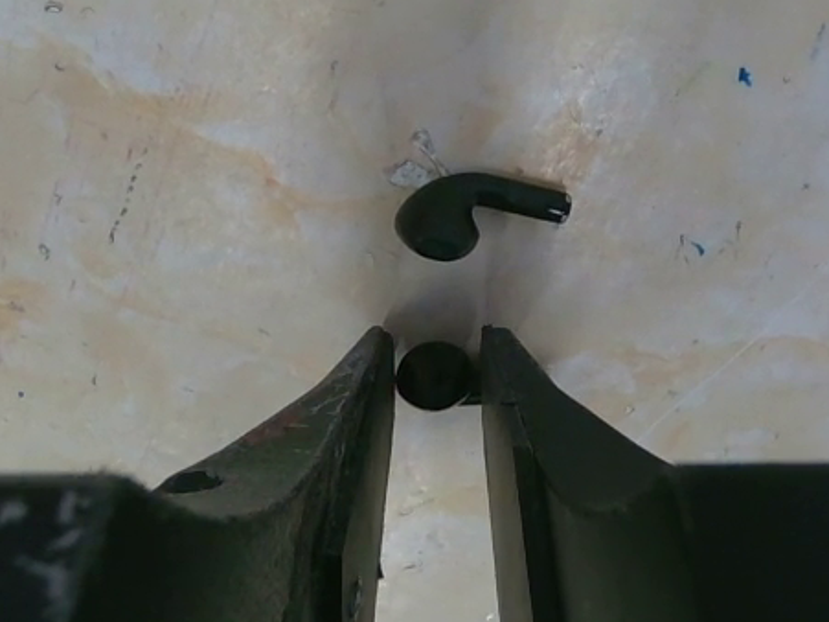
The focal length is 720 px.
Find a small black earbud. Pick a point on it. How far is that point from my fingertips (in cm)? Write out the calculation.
Where the fingertips would meet: at (441, 339), depth ≈ 14.9 cm
Small black earbud: at (432, 378), depth ≈ 14.6 cm
Ahead = object depth - fingertip depth = 14.6 - 14.9 = -0.3 cm
Right of the fingertips ≈ -0.2 cm
Down from the fingertips ≈ 0.7 cm
Total distance = √(ahead² + right² + down²) = √((-0.3)² + (-0.2)² + 0.7²) = 0.8 cm
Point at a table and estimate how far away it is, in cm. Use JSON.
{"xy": [149, 15], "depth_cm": 12.3}
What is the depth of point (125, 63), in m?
0.126
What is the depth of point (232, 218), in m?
0.139
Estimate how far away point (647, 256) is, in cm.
14.5
